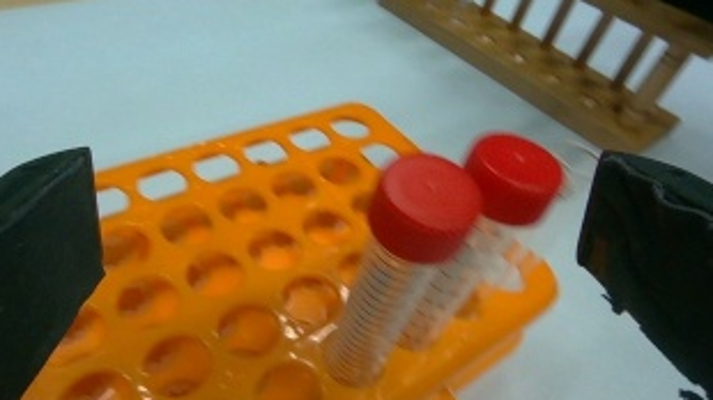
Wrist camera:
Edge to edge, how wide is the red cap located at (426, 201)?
0.018m
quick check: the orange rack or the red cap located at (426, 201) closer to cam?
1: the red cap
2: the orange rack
1
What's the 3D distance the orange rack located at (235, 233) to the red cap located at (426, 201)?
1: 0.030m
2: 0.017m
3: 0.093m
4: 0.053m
3
